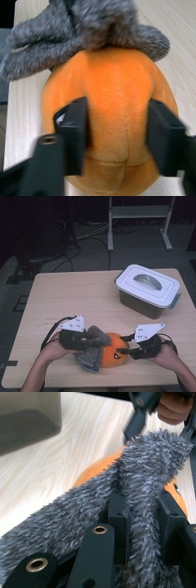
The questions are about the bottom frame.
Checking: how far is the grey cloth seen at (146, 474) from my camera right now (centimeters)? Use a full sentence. The camera is separated from the grey cloth seen at (146, 474) by 9.2 cm.
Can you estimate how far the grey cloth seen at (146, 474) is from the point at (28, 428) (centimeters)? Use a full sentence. From the point at (28, 428) to the grey cloth seen at (146, 474) it is 27.9 cm.
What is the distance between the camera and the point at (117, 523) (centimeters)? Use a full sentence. The z-distance from the camera to the point at (117, 523) is 7.7 cm.
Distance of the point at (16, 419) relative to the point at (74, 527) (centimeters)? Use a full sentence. The point at (74, 527) and the point at (16, 419) sit about 25.9 cm from each other.
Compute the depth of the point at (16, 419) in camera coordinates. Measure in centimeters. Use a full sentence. In this image, the depth of the point at (16, 419) is roughly 29.1 cm.
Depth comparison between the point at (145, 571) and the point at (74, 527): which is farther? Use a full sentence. Depth comparison of the point at (145, 571) and the point at (74, 527): the farther is the point at (74, 527).
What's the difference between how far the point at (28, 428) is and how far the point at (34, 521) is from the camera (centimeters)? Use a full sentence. Seen from the camera, the point at (28, 428) lies further off than the point at (34, 521) by about 21.6 cm.
